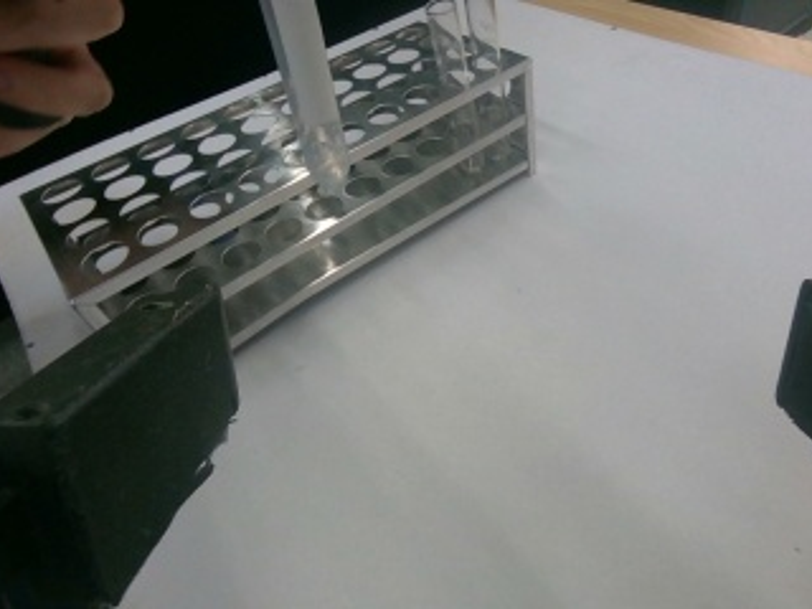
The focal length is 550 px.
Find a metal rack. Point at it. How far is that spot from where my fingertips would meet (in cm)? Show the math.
Where the fingertips would meet: pixel (509, 336), depth ~ 11.2 cm
Metal rack: pixel (199, 209), depth ~ 23.6 cm
Forward = object depth - fingertip depth = 23.6 - 11.2 = 12.4 cm
Right of the fingertips ~ -12.3 cm
Down from the fingertips ~ -4.7 cm
Distance = sqrt(forward**2 + right**2 + down**2) = sqrt(12.4**2 + (-12.3)**2 + (-4.7)**2) = 18.1 cm
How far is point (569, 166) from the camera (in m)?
0.35
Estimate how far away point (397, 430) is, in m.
0.23
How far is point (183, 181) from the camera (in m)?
0.25
